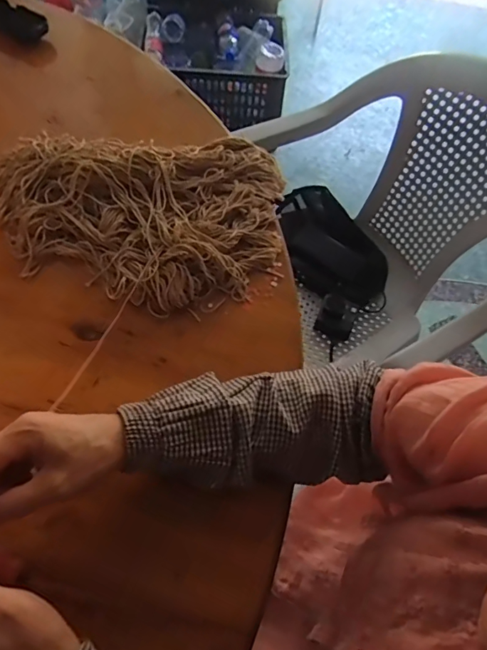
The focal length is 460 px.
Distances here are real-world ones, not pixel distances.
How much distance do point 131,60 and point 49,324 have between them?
1.419 feet

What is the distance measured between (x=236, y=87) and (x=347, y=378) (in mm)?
1340

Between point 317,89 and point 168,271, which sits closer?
point 168,271

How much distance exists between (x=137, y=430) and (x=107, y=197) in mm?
304

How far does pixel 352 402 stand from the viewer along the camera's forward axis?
389 millimetres

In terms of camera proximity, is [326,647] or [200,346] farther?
[200,346]

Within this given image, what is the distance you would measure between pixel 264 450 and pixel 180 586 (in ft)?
0.44

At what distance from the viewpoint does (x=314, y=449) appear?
37.9 cm

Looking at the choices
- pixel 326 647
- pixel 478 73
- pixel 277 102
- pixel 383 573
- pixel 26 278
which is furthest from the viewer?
pixel 277 102

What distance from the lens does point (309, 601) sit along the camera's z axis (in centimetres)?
44.8

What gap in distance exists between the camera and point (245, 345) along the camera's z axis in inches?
18.98

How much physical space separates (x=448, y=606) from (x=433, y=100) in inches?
32.67

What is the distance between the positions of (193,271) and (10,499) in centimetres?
28.1

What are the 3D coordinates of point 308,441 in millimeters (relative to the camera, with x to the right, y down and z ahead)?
(54, 96, 375)

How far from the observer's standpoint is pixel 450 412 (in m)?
0.32

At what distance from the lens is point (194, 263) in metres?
0.50

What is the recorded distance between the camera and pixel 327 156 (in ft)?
5.53

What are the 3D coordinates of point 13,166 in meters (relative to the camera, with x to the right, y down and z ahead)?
(-0.281, -0.194, 0.559)

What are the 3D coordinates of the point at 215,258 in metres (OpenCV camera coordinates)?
(-0.031, -0.073, 0.497)

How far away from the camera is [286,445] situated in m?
0.38

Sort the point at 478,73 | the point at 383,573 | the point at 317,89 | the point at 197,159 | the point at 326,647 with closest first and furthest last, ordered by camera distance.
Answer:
1. the point at 383,573
2. the point at 326,647
3. the point at 197,159
4. the point at 478,73
5. the point at 317,89

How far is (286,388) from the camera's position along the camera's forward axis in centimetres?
39.8

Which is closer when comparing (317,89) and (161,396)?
(161,396)
